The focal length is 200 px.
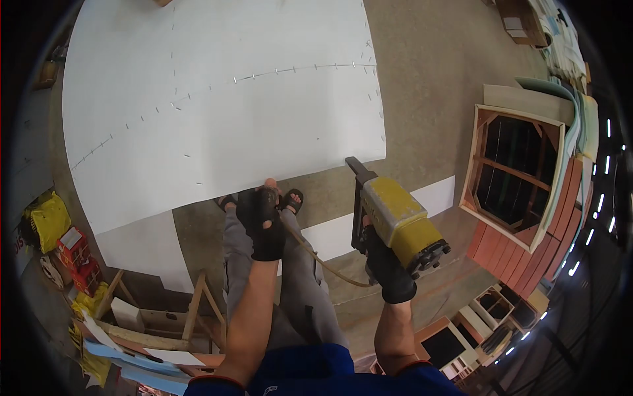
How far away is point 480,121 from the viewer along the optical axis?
1.406 metres

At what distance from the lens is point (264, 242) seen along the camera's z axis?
1.015ft

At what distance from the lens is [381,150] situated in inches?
12.86

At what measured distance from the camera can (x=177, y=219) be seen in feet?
3.653

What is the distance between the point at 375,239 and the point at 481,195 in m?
2.124

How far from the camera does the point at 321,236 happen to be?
1.166 metres

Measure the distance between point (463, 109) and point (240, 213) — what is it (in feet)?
6.379

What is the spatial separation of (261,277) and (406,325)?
0.258 meters

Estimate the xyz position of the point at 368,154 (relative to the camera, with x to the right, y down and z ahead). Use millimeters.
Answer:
(78, -77, 324)

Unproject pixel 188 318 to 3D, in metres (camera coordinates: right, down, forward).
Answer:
(-0.772, 0.686, 0.841)

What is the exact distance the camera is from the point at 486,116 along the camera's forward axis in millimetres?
1380

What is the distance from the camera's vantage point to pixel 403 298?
9.35 inches

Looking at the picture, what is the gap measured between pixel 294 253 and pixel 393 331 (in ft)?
1.862

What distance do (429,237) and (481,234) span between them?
271.7 cm

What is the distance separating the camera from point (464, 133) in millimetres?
1478

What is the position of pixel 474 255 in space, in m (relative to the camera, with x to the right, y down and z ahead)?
(2.220, 0.795, 2.245)

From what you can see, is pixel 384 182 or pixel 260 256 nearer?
pixel 384 182

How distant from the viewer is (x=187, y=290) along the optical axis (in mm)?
1302

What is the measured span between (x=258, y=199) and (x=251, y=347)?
0.267 metres
